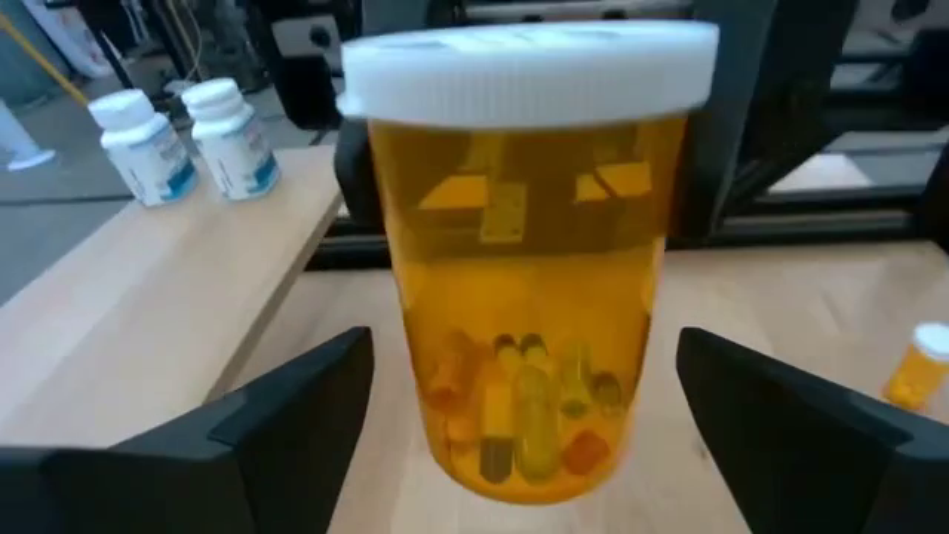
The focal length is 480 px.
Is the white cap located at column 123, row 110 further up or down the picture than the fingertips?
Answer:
Up
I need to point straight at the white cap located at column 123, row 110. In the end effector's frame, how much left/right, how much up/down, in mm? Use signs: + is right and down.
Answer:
[-275, -48]
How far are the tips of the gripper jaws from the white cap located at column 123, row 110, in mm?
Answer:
393
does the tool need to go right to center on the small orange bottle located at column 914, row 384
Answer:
Yep
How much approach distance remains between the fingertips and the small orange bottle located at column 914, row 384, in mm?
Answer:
177
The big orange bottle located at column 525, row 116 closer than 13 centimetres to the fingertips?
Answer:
Yep
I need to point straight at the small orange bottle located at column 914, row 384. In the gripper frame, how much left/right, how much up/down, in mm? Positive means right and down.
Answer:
[281, 124]
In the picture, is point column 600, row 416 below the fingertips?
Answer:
Yep
